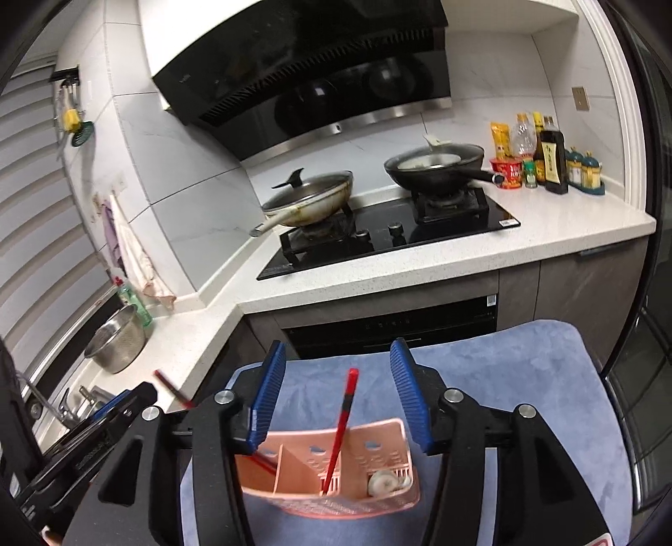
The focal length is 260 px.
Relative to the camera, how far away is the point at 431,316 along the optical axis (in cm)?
62.3

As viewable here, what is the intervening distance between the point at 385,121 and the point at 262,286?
0.769m

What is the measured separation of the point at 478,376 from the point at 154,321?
1023mm

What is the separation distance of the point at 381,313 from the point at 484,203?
1.450 feet

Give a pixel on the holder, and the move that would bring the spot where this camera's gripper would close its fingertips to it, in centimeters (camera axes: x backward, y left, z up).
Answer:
(378, 454), offset (-9.6, -4.1, -14.1)

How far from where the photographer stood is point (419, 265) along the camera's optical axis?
1.791ft

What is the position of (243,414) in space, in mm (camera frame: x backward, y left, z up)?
(-73, 31, -43)

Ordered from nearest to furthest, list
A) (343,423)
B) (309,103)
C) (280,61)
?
(343,423) → (280,61) → (309,103)

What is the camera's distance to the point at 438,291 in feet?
1.882

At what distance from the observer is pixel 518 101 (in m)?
0.677

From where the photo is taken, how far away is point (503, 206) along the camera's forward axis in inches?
25.72

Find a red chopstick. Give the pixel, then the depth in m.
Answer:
(342, 424), 0.191 m

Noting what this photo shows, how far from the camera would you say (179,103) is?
23.20 inches

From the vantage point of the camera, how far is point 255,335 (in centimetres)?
75.4

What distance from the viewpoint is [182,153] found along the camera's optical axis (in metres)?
0.691

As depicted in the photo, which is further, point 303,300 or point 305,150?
point 305,150

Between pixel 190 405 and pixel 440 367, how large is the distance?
0.351 metres

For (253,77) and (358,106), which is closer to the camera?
(253,77)

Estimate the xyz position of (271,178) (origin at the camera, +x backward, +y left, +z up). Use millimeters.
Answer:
(-1074, 295, 466)
